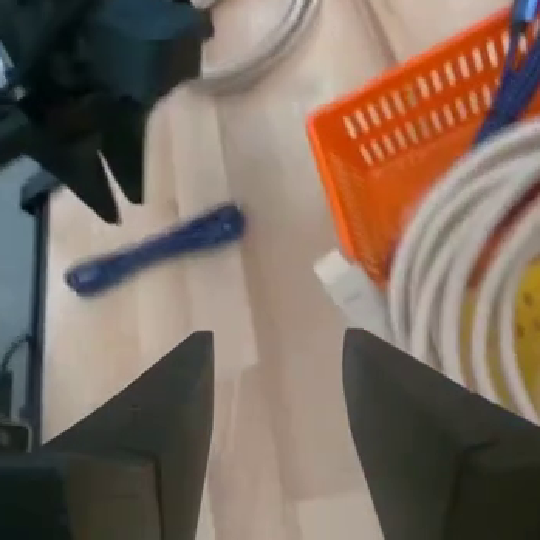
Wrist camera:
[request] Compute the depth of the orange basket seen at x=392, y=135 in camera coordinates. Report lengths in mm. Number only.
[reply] 283
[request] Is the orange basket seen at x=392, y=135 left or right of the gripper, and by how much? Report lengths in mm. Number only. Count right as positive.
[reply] +77
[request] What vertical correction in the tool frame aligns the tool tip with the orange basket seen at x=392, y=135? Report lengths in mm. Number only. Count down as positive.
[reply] -25
